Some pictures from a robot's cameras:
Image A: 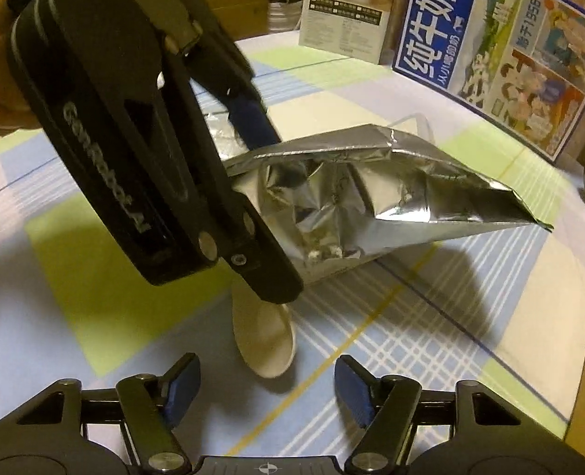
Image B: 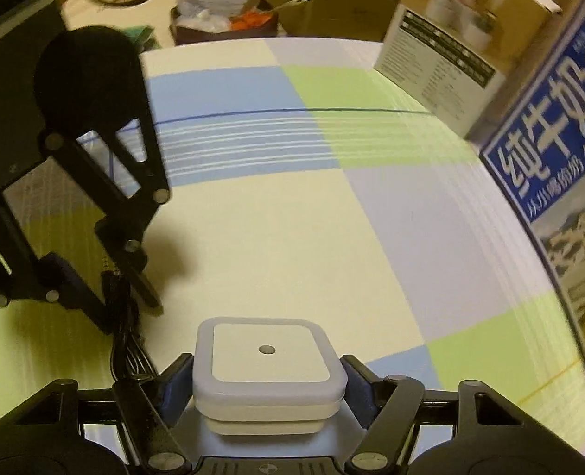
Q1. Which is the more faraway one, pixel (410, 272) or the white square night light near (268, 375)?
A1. pixel (410, 272)

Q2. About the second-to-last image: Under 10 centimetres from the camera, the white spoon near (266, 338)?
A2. no

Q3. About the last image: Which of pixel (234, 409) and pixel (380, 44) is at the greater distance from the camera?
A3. pixel (380, 44)

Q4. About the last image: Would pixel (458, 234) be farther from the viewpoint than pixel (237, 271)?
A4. yes

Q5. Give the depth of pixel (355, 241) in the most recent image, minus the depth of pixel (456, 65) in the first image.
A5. -17.3 centimetres

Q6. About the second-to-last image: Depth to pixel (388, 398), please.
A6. about 7.9 centimetres

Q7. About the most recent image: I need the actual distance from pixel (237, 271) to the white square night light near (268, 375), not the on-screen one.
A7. about 9.1 centimetres

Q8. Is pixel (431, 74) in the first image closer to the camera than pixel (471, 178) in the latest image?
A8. no

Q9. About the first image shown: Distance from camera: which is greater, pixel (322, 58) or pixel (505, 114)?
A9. pixel (322, 58)

